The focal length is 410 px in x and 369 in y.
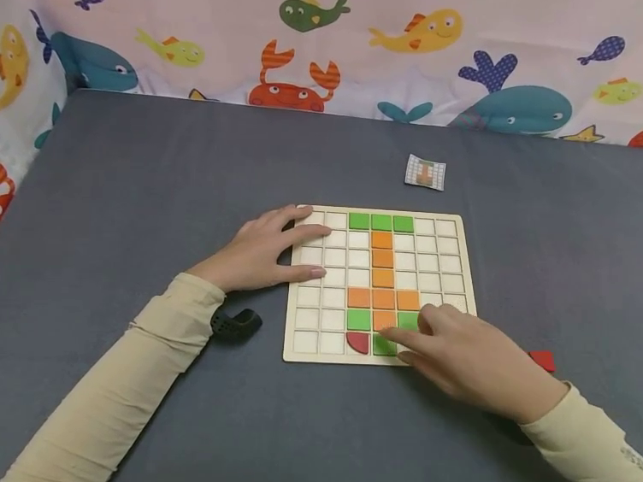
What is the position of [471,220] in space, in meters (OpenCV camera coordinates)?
(0.201, -0.030, 0.547)

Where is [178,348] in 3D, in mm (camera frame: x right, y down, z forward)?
(-131, 110, 387)

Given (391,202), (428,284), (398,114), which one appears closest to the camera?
(428,284)

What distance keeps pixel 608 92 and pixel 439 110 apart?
0.238 m

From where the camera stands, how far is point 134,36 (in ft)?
1.841

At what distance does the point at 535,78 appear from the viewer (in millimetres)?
557

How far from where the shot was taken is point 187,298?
0.401m

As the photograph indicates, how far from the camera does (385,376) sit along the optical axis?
440 mm

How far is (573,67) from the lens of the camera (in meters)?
0.541

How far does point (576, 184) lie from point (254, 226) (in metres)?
0.470

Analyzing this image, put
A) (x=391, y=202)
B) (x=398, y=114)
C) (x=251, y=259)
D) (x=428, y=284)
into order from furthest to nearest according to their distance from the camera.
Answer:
(x=398, y=114), (x=391, y=202), (x=428, y=284), (x=251, y=259)

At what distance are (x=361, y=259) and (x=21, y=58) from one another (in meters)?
0.465

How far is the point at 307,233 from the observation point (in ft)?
1.646

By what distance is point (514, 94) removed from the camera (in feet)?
1.917

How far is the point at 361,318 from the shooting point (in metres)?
0.465

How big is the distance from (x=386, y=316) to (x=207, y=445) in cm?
22.9

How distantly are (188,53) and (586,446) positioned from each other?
0.651m

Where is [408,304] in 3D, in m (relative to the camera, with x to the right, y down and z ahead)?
(0.102, 0.083, 0.478)

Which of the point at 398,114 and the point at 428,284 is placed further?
the point at 398,114

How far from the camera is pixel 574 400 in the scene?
0.326 m

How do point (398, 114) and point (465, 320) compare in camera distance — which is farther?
point (398, 114)

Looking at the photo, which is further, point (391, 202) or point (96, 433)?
point (391, 202)

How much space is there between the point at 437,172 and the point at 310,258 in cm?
23.9
